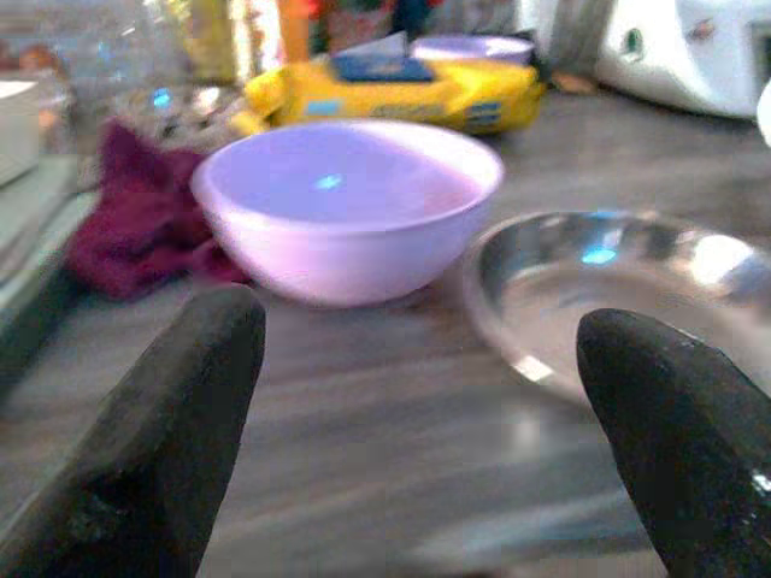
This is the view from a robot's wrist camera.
camera proximity the lilac bowl at pixel <357, 240> vs the metal bowl at pixel <539, 271> ... the lilac bowl
gripper opening for the lilac bowl at pixel <357, 240> ... 116 mm
